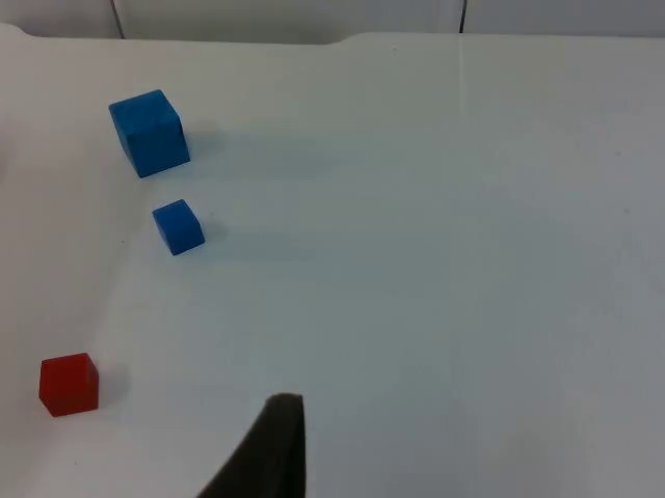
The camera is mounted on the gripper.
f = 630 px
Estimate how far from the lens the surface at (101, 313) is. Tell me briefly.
Roughly 48.3 centimeters.
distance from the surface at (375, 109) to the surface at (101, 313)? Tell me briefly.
33.5 centimeters
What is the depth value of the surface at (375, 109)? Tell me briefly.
The surface at (375, 109) sits about 64.3 centimeters away.
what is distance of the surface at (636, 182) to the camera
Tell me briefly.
About 56.8 centimeters from the camera.
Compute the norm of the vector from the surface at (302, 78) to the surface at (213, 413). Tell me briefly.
I'd say 39.8 centimeters.
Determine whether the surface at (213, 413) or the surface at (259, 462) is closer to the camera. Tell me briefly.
The surface at (259, 462).
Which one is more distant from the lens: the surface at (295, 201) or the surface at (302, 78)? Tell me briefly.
It's the surface at (302, 78).
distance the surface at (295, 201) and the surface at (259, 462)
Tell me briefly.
Estimated: 47.9 centimeters.
